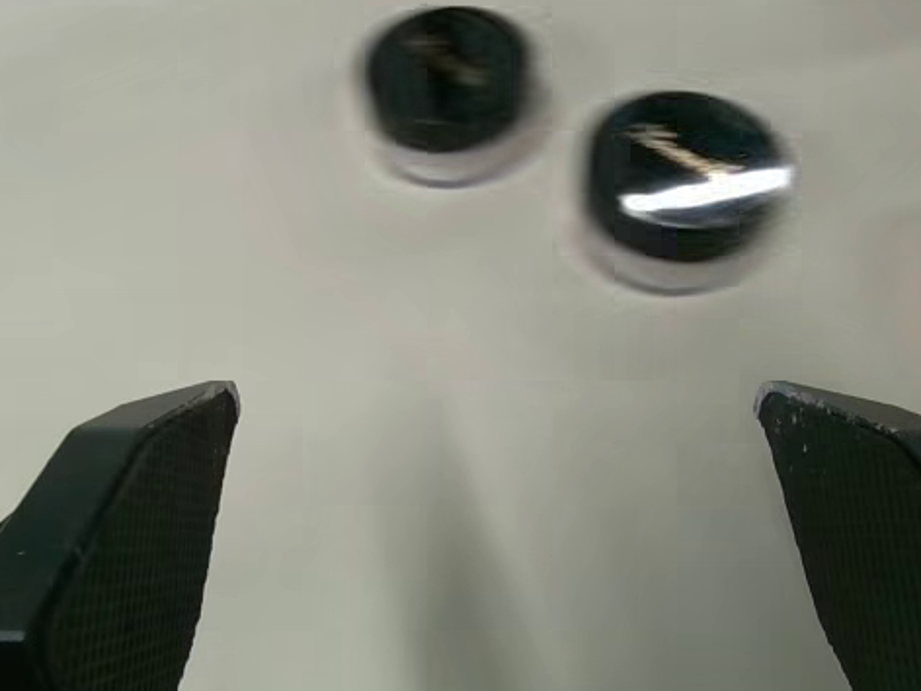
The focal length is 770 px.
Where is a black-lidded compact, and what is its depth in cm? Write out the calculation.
Location: (689, 174)
Endpoints: (588, 170), (775, 217)
Size in the image = sqrt((775 - 588)**2 + (217 - 170)**2) = 193 px
Real size ~ 4.8 cm
Distance = focal length * real size / size in the image = 770 * 4.8 / 193 = 19.2 cm
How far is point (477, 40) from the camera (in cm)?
21.9
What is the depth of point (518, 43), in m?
0.216
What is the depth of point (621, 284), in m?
0.199
